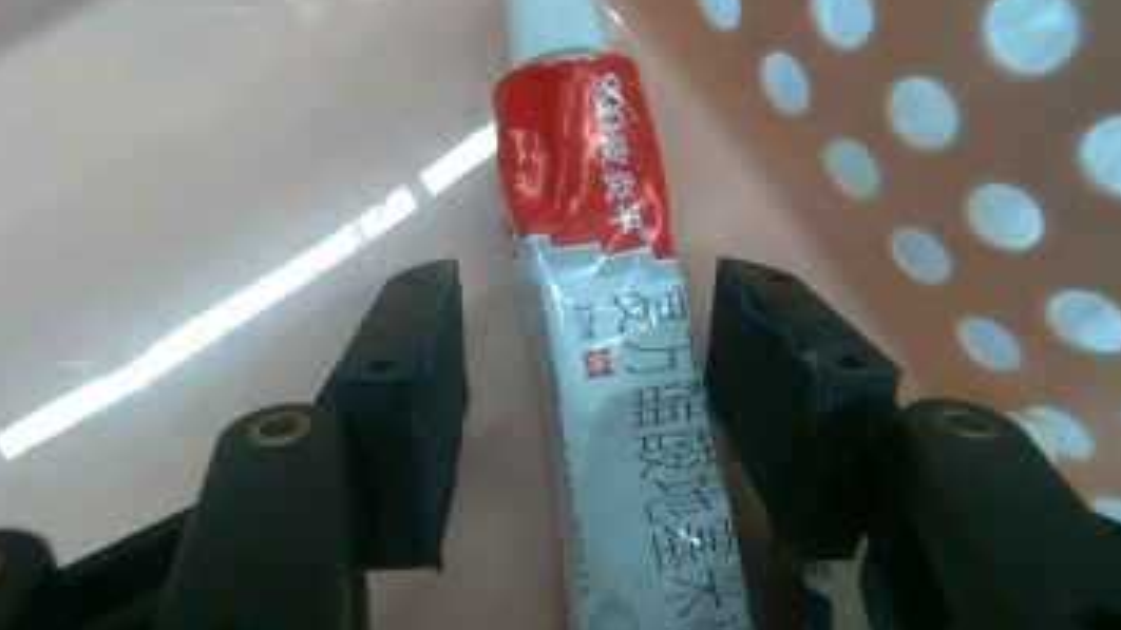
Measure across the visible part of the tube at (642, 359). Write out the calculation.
Actual span ≈ 2.2 cm
Edges: (542, 377), (698, 349)
Span in pixels = √((698 - 542)² + (377 - 349)²) = 158 px
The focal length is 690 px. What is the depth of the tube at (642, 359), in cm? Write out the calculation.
Depth = focal length · actual span / span in pixels = 690 · 2.2 / 158 = 9.6 cm
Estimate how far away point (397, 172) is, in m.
0.11
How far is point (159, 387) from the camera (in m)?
0.11
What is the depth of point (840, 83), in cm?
8.6
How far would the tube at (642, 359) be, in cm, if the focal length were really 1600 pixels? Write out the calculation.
Depth = focal length · actual span / span in pixels = 1600 · 2.2 / 158 = 22.3 cm
